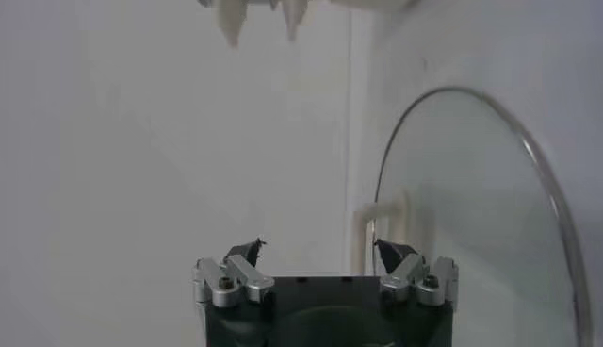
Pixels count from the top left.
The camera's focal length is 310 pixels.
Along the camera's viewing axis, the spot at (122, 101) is 21.3 in out.
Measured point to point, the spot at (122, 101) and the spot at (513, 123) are 22.7 in apart.
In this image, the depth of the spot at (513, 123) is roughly 7.6 in.
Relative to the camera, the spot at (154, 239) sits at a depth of 22.4 in.
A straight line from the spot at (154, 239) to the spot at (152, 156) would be 5.9 in long.
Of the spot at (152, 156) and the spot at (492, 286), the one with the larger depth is the spot at (152, 156).
